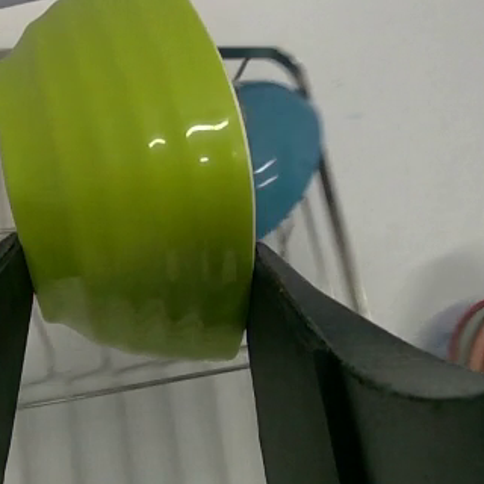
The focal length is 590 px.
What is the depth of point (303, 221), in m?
0.468
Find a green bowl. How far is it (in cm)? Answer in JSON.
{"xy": [123, 132], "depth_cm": 12.4}
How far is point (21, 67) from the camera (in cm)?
14.3
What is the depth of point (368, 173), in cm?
49.7
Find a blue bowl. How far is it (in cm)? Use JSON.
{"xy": [280, 118], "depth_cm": 33.7}
